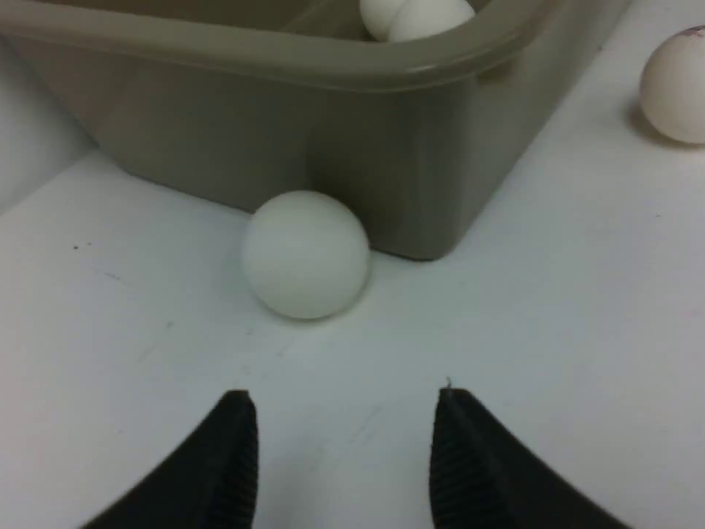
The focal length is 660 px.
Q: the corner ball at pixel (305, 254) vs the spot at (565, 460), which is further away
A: The corner ball at pixel (305, 254) is the more distant one.
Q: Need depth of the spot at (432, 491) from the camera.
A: 11.6 centimeters, roughly.
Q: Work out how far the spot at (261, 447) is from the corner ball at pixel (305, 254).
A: Somewhere around 5.6 centimeters.
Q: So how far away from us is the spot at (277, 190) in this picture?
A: Approximately 22.0 centimeters.
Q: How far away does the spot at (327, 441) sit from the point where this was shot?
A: The depth is 16.5 centimeters.
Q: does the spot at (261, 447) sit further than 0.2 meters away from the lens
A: no
